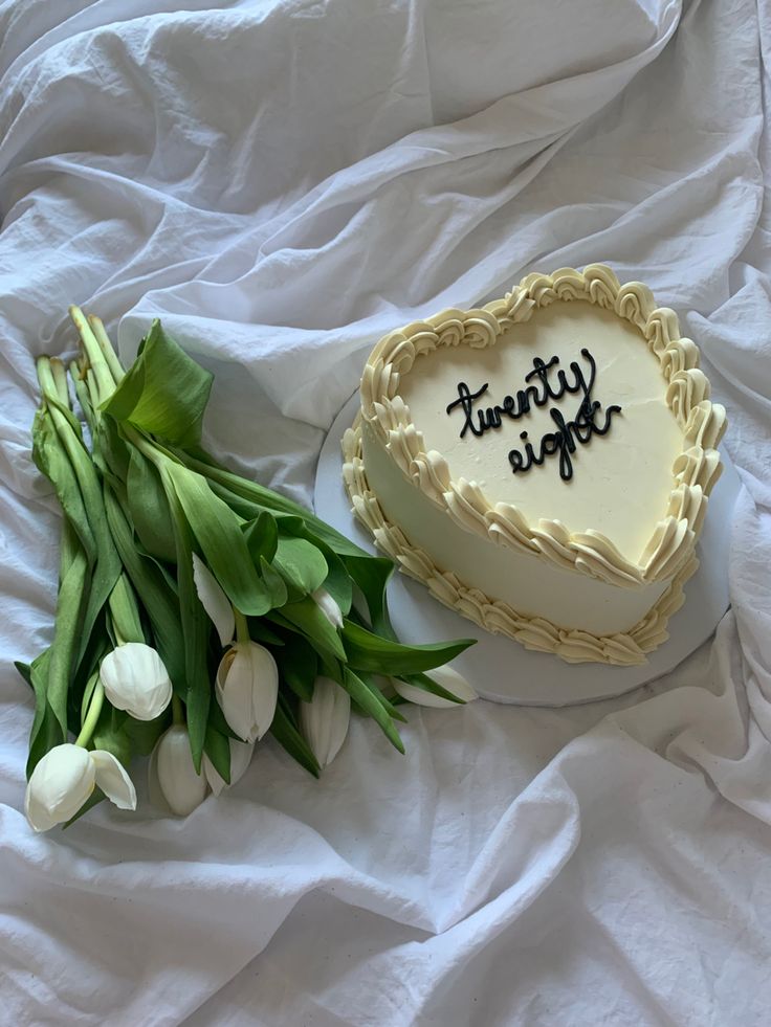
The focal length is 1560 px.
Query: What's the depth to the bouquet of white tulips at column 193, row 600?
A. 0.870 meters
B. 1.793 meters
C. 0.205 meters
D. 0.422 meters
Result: A
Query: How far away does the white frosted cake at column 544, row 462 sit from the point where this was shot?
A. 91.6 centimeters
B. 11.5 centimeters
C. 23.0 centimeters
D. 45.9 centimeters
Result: A
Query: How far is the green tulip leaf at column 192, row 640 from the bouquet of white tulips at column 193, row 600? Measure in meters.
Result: 0.023 meters.
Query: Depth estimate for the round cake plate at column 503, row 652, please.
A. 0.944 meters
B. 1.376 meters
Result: A
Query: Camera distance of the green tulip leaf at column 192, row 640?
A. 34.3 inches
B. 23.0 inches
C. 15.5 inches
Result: A
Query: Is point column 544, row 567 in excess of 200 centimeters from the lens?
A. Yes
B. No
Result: B
